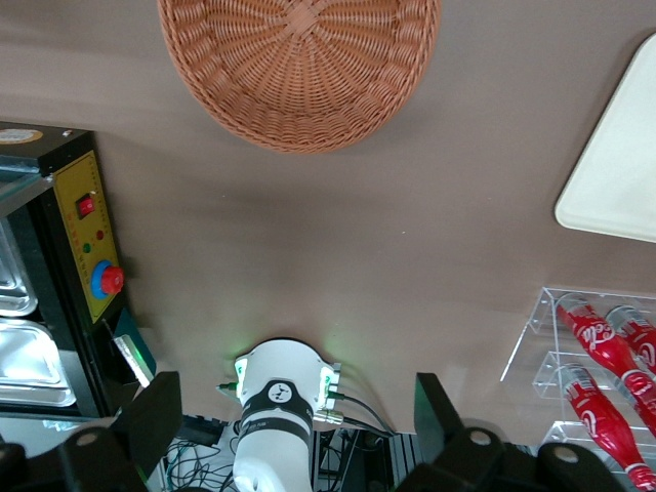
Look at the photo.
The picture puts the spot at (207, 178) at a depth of 567 mm.
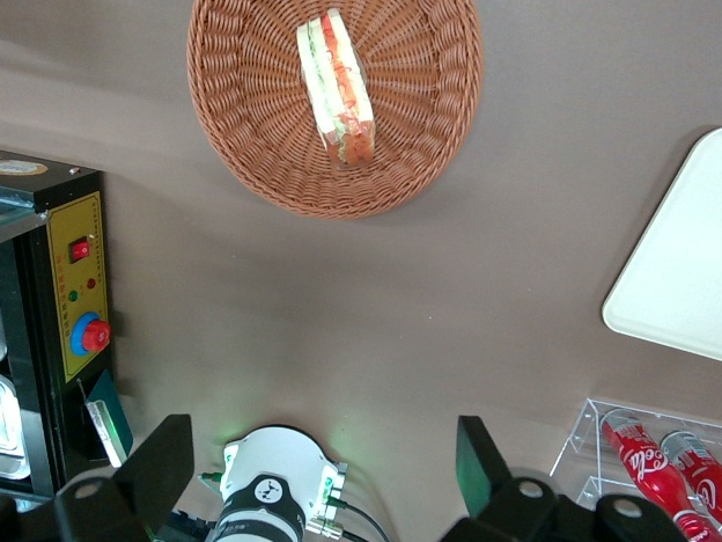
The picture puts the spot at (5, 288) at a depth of 477 mm.
